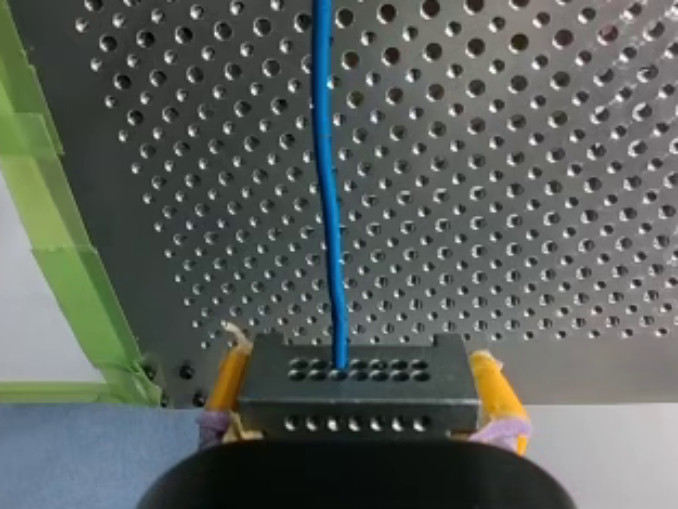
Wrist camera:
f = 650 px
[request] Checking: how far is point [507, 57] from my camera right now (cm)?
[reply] About 30.1 centimetres.
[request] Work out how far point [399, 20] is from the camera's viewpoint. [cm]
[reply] Maybe 29.7 centimetres.
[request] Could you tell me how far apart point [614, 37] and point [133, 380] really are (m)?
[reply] ~0.375 metres
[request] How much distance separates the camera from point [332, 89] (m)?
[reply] Depth: 0.324 metres.
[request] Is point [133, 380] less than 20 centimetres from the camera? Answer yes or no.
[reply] No.
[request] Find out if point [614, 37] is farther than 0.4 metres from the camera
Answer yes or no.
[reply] No.
